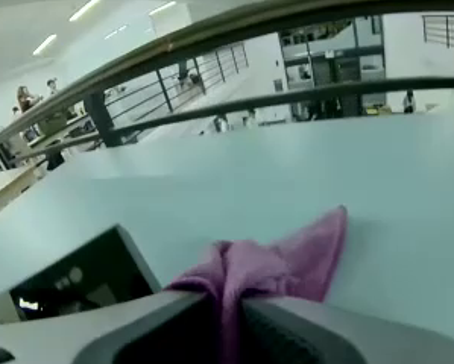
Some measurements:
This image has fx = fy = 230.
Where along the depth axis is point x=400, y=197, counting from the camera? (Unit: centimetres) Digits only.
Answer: 23.3
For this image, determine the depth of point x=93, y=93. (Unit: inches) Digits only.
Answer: 29.7
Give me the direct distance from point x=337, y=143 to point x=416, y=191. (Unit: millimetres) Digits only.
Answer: 167
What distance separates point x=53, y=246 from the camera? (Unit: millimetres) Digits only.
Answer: 342
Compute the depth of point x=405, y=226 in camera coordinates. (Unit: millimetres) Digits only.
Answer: 200
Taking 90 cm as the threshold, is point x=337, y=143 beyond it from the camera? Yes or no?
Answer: No.
